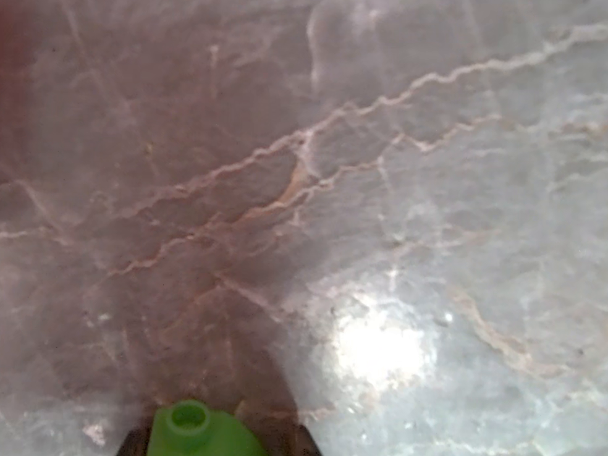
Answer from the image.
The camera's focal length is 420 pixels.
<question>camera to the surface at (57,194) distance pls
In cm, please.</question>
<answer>7.5 cm</answer>
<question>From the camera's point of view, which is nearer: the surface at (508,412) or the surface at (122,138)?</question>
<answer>The surface at (122,138)</answer>
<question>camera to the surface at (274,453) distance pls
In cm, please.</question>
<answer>10.0 cm</answer>
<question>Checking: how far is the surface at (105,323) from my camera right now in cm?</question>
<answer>8.4 cm</answer>
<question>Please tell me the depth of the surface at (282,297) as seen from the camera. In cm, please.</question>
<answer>9.0 cm</answer>
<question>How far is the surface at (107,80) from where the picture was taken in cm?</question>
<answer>7.1 cm</answer>
